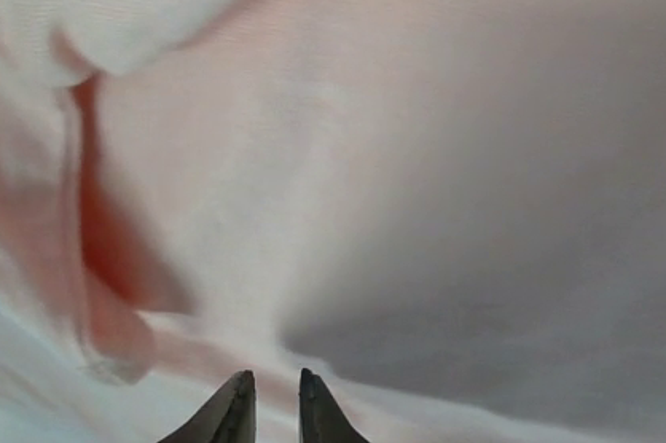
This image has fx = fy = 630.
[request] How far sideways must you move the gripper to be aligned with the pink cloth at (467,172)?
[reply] 3.2 centimeters to the right
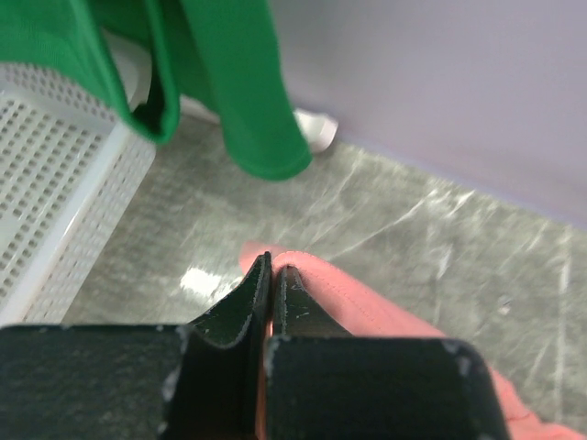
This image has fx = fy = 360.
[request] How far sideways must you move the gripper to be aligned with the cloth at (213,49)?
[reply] 2.9 centimeters to the left
